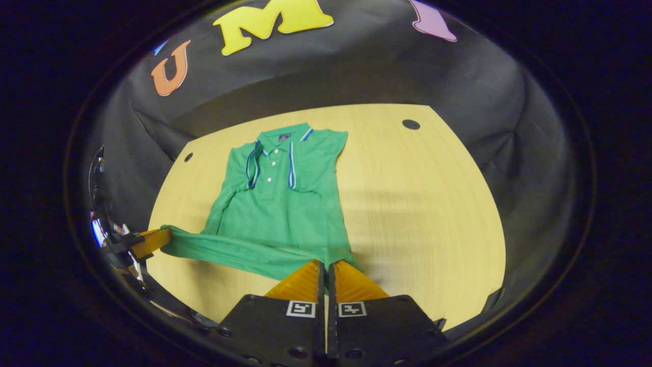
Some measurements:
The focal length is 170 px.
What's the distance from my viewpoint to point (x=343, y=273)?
Point (x=343, y=273) sits 11.0 centimeters from the camera.

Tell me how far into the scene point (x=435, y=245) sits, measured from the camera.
The picture puts point (x=435, y=245) at a depth of 21.0 centimeters.

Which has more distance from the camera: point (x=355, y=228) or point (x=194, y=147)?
As for point (x=194, y=147) and point (x=355, y=228), the farther away is point (x=194, y=147).

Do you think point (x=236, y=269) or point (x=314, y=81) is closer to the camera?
Weighing point (x=236, y=269) against point (x=314, y=81) for camera distance, the nearer is point (x=236, y=269).

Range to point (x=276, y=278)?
From where the picture was taken, point (x=276, y=278) is about 20.7 centimeters away.

